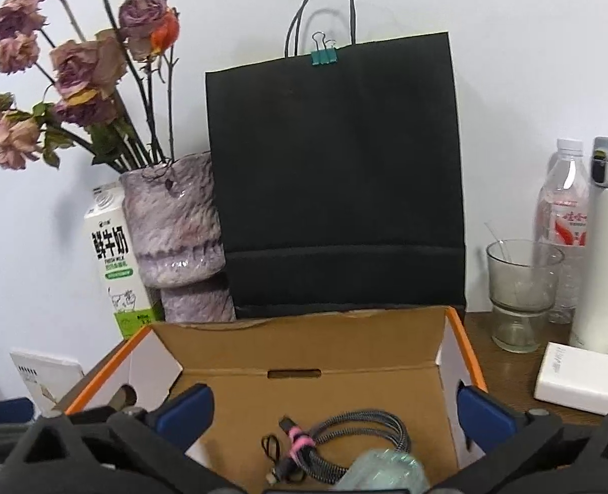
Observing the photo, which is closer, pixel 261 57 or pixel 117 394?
pixel 117 394

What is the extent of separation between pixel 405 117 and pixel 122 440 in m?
0.32

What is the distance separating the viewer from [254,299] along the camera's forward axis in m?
0.42

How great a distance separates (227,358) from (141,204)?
0.20 m

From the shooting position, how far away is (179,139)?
50.5 centimetres

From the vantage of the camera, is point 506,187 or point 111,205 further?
point 111,205

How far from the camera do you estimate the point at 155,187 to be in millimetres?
401

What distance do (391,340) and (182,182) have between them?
28.5 centimetres

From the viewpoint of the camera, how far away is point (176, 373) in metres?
0.40

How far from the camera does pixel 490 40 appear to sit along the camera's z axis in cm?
35.6

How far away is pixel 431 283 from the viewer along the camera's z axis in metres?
0.35

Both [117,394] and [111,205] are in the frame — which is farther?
[111,205]

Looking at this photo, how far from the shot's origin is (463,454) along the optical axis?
230 mm

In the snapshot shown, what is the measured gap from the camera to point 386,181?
1.123 feet

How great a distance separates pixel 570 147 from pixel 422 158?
7.69 inches

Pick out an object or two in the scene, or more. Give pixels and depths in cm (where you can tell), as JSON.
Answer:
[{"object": "black paper bag", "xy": [336, 176], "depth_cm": 36.0}, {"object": "box", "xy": [295, 348], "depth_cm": 37.6}, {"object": "glass", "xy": [520, 293]}, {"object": "braided cable", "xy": [336, 445]}, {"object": "power bank", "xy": [606, 384], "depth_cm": 23.3}]

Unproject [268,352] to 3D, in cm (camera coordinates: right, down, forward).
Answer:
(-3.9, 11.1, 38.4)

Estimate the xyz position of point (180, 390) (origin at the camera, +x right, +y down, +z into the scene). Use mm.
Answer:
(-141, 156, 383)
